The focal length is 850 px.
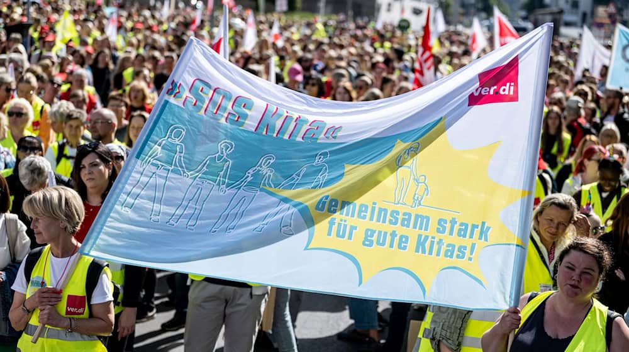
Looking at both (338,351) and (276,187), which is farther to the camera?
(338,351)

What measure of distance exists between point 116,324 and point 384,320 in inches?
116

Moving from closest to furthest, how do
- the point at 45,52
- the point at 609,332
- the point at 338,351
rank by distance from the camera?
the point at 609,332, the point at 338,351, the point at 45,52

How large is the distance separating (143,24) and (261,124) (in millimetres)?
21846

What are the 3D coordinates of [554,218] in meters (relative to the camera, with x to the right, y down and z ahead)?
(1.29, 0.23, 4.56)

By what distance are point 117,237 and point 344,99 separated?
6612 millimetres

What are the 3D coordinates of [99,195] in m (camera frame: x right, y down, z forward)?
(-1.24, 0.11, 4.89)

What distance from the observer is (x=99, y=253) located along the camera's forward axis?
326 cm

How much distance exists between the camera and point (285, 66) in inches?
659

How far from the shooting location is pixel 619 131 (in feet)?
35.5

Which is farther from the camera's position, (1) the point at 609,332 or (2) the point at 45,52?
(2) the point at 45,52

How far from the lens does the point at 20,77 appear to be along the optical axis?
9281 millimetres

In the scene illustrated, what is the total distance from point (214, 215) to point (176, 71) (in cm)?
63

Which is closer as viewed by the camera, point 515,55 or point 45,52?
point 515,55

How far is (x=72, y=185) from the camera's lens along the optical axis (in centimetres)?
541

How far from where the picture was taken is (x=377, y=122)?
3.64m

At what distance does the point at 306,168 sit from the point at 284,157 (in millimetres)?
101

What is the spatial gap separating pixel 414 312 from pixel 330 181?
2.67 metres

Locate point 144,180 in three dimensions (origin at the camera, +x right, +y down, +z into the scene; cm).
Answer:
(-69, 2, 342)

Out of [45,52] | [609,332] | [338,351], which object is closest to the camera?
[609,332]

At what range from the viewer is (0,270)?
4.39 metres

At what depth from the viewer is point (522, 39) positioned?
3572mm

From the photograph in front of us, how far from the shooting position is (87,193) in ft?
16.1
